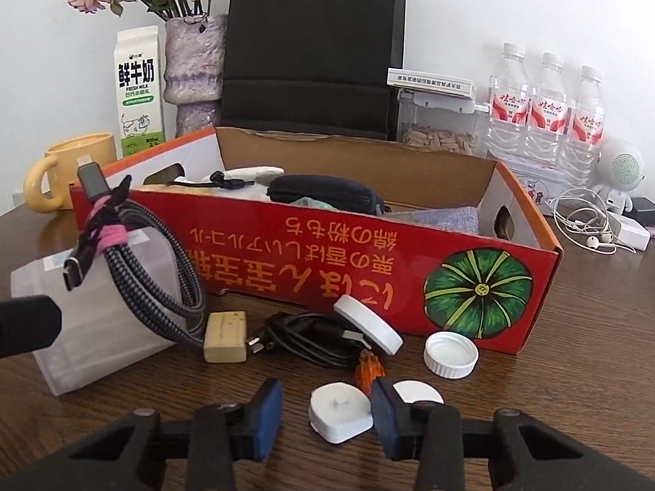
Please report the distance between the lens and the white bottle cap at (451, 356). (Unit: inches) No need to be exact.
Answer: about 8 in
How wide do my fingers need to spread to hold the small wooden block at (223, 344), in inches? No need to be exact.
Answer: about 1 in
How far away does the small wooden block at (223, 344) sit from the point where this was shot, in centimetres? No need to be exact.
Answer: about 19 cm
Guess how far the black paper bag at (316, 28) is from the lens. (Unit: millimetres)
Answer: about 432 mm
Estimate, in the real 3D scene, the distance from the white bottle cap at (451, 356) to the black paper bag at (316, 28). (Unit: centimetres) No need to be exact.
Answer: about 47 cm
